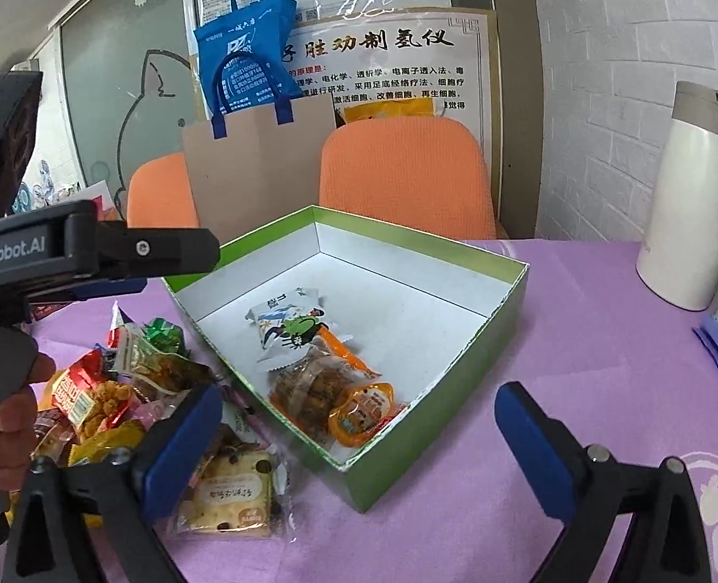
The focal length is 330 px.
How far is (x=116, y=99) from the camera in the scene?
902 millimetres

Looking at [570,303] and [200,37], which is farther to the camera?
[200,37]

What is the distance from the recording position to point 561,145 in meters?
0.69

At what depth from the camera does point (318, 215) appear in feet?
1.32

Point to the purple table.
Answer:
[557, 361]

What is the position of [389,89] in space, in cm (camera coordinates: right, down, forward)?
(8.8, -58.6, 82.1)

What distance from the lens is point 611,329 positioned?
9.73 inches

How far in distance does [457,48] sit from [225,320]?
91.3cm

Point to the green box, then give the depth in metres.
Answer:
(446, 377), 0.163 metres

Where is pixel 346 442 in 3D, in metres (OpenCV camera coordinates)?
(-0.008, 0.095, 0.192)

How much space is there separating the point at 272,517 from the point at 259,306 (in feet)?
0.63

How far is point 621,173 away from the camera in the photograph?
1.473ft

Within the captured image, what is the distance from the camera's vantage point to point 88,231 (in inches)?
2.90

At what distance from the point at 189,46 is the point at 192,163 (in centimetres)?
49.6

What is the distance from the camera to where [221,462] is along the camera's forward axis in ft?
0.59

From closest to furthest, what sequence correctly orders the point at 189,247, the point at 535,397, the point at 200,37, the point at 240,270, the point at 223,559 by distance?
the point at 189,247
the point at 223,559
the point at 535,397
the point at 240,270
the point at 200,37

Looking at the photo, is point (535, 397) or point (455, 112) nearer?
point (535, 397)

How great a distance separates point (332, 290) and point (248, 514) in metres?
0.25

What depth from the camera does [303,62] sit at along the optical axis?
80.3 cm
